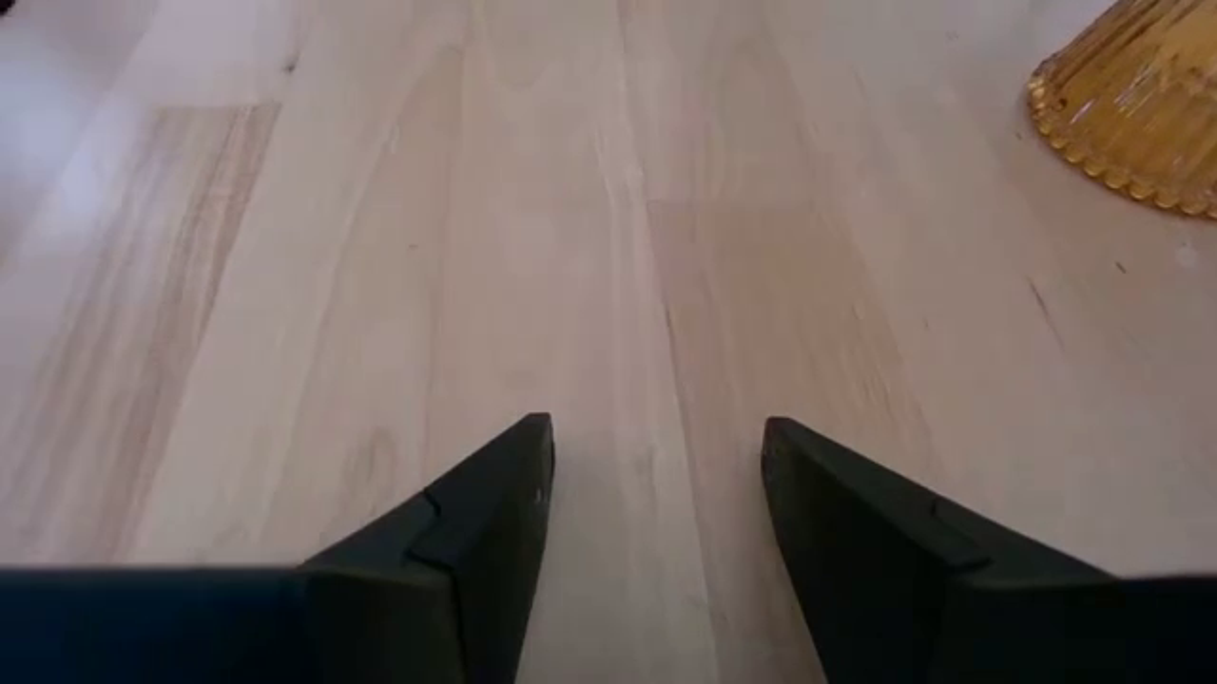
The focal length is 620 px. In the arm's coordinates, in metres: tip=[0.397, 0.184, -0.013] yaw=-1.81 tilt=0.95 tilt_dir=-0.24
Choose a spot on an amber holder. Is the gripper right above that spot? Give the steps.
Amber holder: pixel (1141, 95)
Where the gripper would land: (665, 457)
Error right in the image ~ 0.119 m
Error up in the image ~ 0.088 m
Image right, in the arm's axes = (cos(yaw), sin(yaw)) = (cos(-1.81), sin(-1.81)) = (-0.237, -0.972)
Image up, in the arm's axes = (-sin(yaw), cos(yaw)) = (0.972, -0.237)
Move = error right * image right + error up * image up = 0.119 * (-0.237, -0.972) + 0.088 * (0.972, -0.237) = (0.057, -0.137) m
New position = tip + move = (0.397, 0.184) + (0.057, -0.137) = (0.454, 0.047) m
Length of the move = sqrt(0.057**2 + (-0.137)**2) = 0.148 m
Lined up (within 0.02 m)? 0.148 >= 0.02, so no
